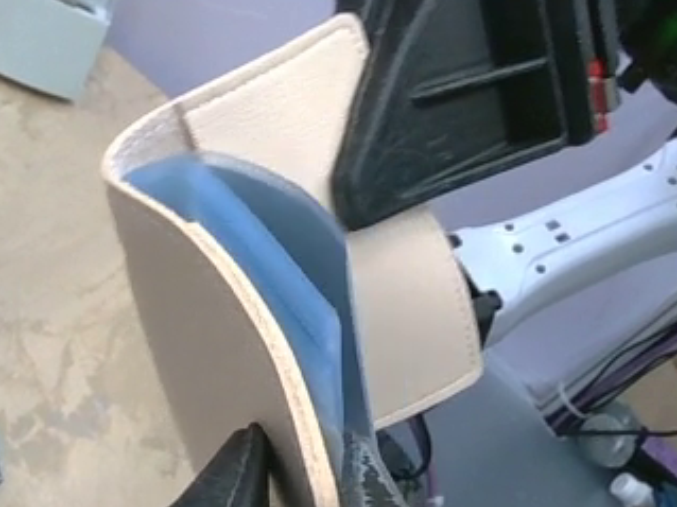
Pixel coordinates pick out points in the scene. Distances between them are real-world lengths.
Q1. How much is the distance from pixel (491, 234) to pixel (493, 9)?
A1. 28.9 centimetres

Q2. Which is the more distant of pixel (633, 259) and pixel (43, 429)?
A2. pixel (633, 259)

Q3. How much distance separates the camera from pixel (605, 240)?
A3. 50.6 centimetres

Q4. Give me the depth of pixel (491, 234).
A4. 50.2 centimetres

Q5. Which one is more distant from the lens: pixel (380, 351) or pixel (160, 421)?
A5. pixel (160, 421)

Q6. How far is pixel (493, 9) from me, looking through this camera?
A6. 22.3 centimetres

